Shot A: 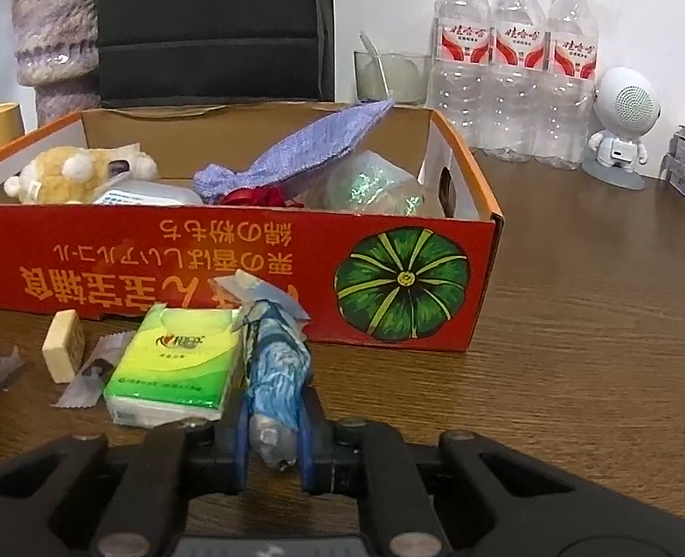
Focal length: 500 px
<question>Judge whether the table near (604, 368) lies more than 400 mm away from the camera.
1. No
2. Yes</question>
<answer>1.</answer>
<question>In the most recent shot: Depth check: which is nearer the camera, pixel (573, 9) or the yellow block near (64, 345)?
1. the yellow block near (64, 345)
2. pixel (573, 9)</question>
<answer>1.</answer>
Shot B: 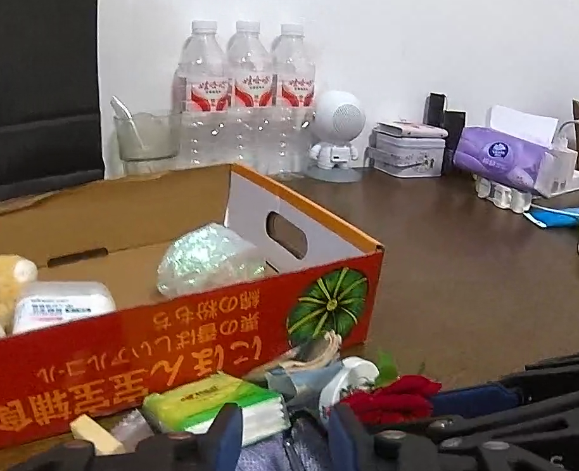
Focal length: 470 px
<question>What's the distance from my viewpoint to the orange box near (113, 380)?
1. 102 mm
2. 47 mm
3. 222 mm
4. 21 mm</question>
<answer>3.</answer>
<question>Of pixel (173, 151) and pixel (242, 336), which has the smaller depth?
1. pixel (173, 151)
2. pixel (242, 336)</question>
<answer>2.</answer>
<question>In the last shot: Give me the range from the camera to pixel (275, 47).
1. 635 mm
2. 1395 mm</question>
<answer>1.</answer>
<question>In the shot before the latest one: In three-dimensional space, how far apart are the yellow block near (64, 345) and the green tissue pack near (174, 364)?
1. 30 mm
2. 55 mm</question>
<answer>2.</answer>
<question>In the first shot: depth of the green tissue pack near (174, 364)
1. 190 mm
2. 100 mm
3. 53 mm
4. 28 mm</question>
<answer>1.</answer>
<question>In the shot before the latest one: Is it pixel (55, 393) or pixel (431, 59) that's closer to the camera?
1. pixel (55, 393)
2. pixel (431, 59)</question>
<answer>1.</answer>
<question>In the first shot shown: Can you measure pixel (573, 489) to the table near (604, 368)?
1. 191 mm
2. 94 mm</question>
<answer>1.</answer>
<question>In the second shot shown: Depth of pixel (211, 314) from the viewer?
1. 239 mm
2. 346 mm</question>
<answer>1.</answer>
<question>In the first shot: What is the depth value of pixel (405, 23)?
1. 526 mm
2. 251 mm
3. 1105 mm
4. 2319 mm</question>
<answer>1.</answer>
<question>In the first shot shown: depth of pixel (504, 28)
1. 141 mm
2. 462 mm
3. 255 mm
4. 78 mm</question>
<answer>2.</answer>
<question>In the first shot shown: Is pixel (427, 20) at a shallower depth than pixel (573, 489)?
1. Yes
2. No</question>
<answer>2.</answer>
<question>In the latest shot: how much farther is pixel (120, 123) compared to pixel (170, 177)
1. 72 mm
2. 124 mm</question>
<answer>2.</answer>
